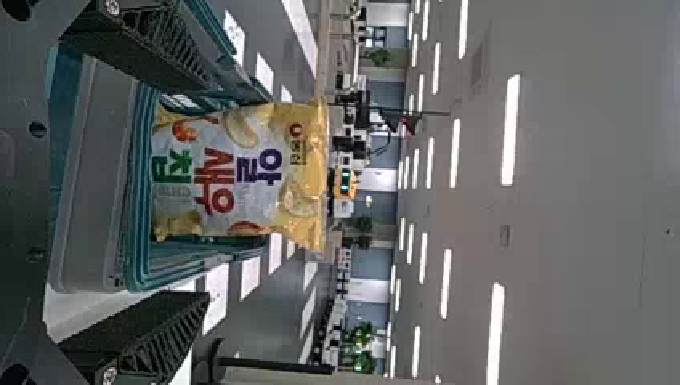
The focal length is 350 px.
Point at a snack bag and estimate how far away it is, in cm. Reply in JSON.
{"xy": [239, 167], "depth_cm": 40.1}
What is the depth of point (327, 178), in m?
7.239
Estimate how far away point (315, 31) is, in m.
6.019
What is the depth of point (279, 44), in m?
3.817
